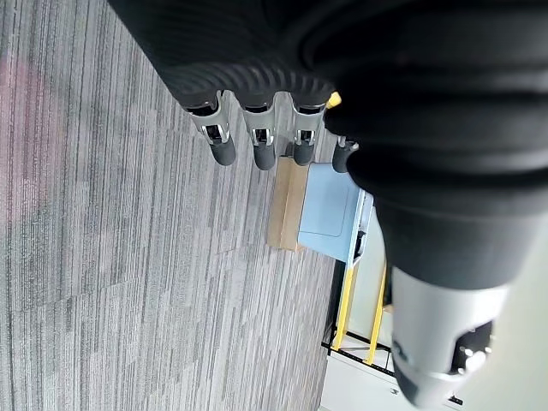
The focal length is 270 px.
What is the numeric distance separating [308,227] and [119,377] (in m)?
0.755

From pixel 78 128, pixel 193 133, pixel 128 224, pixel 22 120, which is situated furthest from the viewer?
pixel 193 133

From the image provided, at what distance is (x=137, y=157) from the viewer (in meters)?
0.590

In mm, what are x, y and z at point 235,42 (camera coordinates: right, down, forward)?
(-12, -47, 71)

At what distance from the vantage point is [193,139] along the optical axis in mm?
708

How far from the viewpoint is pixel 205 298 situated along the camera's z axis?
904 millimetres

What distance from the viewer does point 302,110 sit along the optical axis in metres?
0.135

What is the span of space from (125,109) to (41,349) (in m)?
0.501

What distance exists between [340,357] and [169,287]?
7.191 feet

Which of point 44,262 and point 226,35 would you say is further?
point 44,262

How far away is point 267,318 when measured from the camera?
134.1 centimetres

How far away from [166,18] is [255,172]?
91.3cm

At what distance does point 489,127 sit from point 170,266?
2.601 feet

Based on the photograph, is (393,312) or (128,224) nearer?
(393,312)

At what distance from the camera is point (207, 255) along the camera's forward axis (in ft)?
2.830

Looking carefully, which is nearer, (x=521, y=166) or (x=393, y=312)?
(x=521, y=166)

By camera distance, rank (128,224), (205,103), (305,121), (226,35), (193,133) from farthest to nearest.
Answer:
1. (193,133)
2. (128,224)
3. (305,121)
4. (205,103)
5. (226,35)

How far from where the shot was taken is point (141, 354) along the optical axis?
738 mm

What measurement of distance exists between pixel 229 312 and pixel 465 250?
1.073 meters

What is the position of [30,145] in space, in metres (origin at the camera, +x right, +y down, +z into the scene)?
(-0.407, -0.122, 0.436)

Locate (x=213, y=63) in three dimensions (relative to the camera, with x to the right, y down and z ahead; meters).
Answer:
(-0.019, -0.046, 0.079)

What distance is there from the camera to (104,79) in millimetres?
503

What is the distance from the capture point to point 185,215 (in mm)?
746
